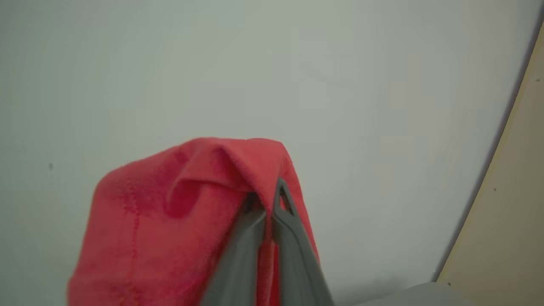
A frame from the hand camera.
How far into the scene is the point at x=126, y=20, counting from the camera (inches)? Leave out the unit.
11.5
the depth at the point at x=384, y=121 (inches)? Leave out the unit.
19.1
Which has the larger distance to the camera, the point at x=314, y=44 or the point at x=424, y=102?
point at x=424, y=102
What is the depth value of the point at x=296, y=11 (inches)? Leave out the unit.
13.8
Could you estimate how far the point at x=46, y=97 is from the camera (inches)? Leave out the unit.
11.6
